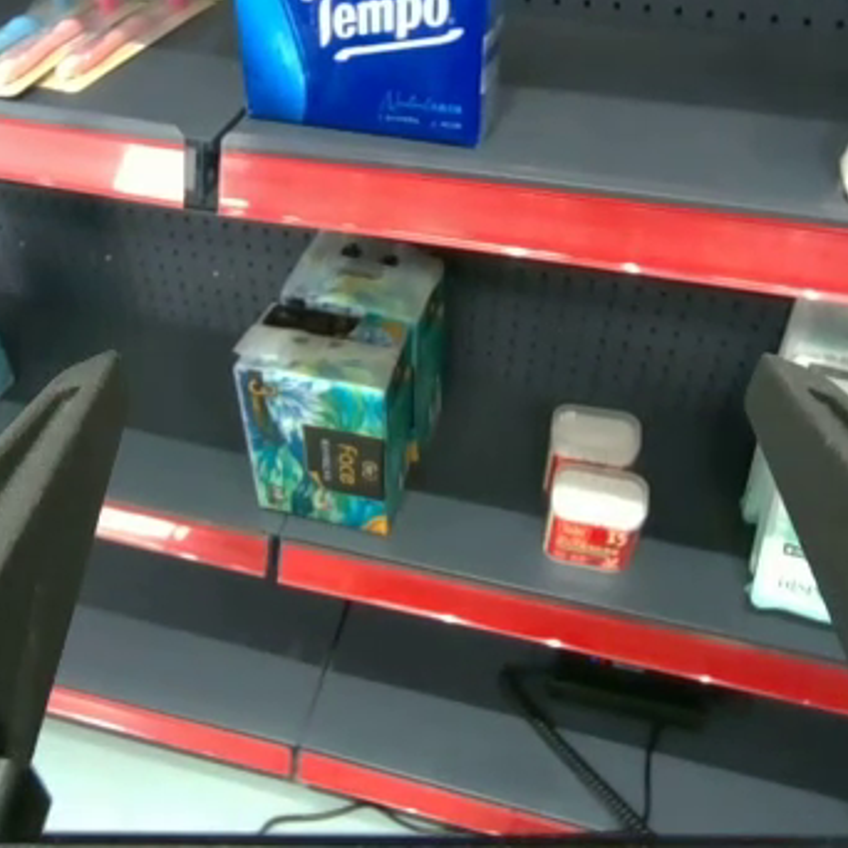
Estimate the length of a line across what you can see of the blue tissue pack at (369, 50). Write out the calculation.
Real span ≈ 15.7 cm
Edge pixels: (241, 50), (497, 50)
Apparent span = 497 − 241 = 256 px
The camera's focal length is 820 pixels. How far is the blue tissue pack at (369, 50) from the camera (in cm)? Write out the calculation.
Depth = focal length × real span / apparent span = 820 × 15.7 / 256 = 50.3 cm
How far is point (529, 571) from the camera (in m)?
0.733
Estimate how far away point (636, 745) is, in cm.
96.9
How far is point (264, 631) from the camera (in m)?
1.052
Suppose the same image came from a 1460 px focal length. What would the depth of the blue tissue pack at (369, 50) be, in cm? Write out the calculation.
Depth = focal length × real span / apparent span = 1460 × 15.7 / 256 = 89.5 cm
